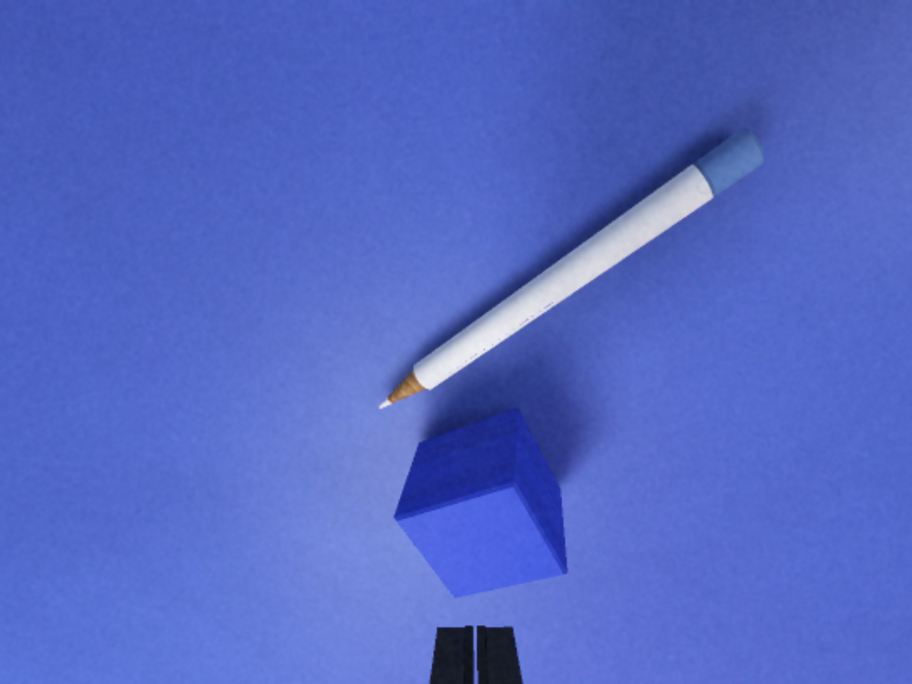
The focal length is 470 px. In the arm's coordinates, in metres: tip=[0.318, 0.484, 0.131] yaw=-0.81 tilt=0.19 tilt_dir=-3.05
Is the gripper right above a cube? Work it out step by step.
Cube: at (484, 507)
Where the gripper would land: (487, 529)
Gap right in the image ≈ -0.001 m
Gap up in the image ≈ 0.009 m
Image right, in the arm's axes = (cos(yaw), sin(yaw)) = (cos(-0.81), sin(-0.81)) = (0.689, -0.724)
Image up, in the arm's axes = (-sin(yaw), cos(yaw)) = (0.724, 0.689)
Move = gap right * image right + gap up * image up = -0.001 * (0.689, -0.724) + 0.009 * (0.724, 0.689) = (0.006, 0.007) m
Goal = tip + move = (0.318, 0.484) + (0.006, 0.007) = (0.324, 0.491) m
Length of the move = sqrt(0.006^2 + 0.007^2) = 0.009 m
Lined up (within 0.02 m)? 0.009 < 0.02, so yes
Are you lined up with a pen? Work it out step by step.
Pen: at (589, 259)
Where the gripper would land: (487, 529)
Gap right in the image ≈ 0.028 m
Gap up in the image ≈ 0.080 m
Image right, in the arm's axes = (cos(yaw), sin(yaw)) = (cos(-0.81), sin(-0.81)) = (0.689, -0.724)
Image up, in the arm's axes = (-sin(yaw), cos(yaw)) = (0.724, 0.689)
Move = gap right * image right + gap up * image up = 0.028 * (0.689, -0.724) + 0.080 * (0.724, 0.689) = (0.077, 0.035) m
Goal = tip + move = (0.318, 0.484) + (0.077, 0.035) = (0.395, 0.519) m
Length of the move = sqrt(0.077^2 + 0.035^2) = 0.085 m
Lined up (within 0.02 m)? 0.085 >= 0.02, so no
